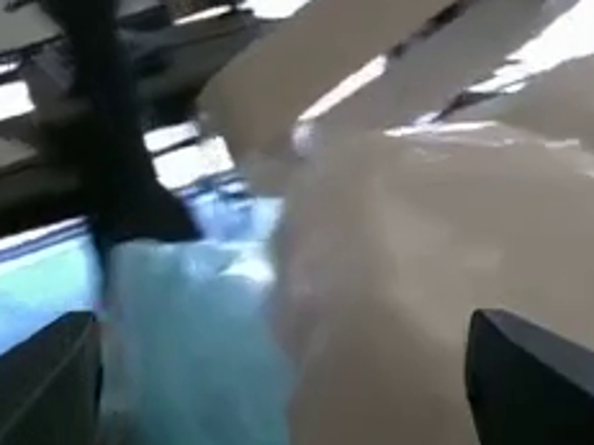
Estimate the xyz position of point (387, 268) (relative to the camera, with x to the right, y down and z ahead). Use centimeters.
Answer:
(2.1, 1.1, 20.3)

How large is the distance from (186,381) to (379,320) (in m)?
0.368

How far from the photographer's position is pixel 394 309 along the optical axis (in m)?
0.195

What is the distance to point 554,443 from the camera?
0.288 feet

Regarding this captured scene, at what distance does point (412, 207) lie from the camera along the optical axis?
0.218 metres

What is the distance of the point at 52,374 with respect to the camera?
0.082 m

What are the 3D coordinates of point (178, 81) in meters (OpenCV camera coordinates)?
(-0.154, -0.183, 1.063)

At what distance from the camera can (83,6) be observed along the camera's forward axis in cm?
66.4

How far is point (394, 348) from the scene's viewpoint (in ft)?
0.635

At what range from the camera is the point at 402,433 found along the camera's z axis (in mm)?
192

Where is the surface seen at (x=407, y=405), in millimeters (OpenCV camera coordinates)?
(24, 41, 190)

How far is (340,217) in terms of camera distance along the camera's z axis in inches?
8.90

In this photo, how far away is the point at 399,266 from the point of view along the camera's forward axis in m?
0.204

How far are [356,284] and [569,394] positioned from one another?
0.122 metres
